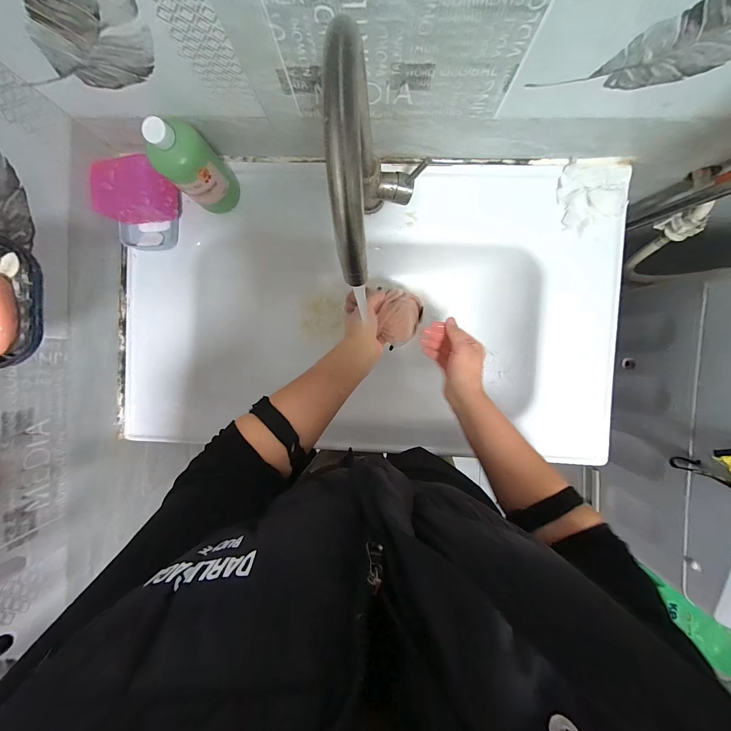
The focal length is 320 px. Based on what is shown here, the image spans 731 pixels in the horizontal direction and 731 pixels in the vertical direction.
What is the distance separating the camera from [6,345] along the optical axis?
12.23 inches

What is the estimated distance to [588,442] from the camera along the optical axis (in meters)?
0.519

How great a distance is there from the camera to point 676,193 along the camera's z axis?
554mm

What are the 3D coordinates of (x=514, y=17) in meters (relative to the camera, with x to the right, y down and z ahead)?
(0.134, -0.313, 0.290)

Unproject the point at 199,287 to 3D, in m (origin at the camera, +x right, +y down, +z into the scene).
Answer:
(-0.282, -0.133, 0.547)

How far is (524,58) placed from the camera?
0.329 meters

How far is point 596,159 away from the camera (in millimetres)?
484

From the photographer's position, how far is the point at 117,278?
52.9cm

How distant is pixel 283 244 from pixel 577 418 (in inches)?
23.54

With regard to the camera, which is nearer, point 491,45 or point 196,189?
point 491,45

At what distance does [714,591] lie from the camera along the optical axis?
0.460 metres

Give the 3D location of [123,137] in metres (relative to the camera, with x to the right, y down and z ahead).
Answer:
(-0.378, -0.356, 0.503)

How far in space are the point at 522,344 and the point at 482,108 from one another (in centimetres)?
34.8

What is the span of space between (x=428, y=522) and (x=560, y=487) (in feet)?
0.684

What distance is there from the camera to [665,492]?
1.736ft

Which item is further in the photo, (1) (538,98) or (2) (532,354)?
(2) (532,354)

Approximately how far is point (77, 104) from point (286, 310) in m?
0.394

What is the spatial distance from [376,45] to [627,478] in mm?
769

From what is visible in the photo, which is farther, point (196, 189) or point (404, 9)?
point (196, 189)

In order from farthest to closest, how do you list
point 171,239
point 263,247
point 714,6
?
1. point 263,247
2. point 171,239
3. point 714,6

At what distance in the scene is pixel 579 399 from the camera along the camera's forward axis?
528mm

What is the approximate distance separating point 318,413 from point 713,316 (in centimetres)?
58.1

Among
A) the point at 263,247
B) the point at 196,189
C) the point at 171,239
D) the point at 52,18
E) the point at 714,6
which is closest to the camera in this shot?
the point at 714,6
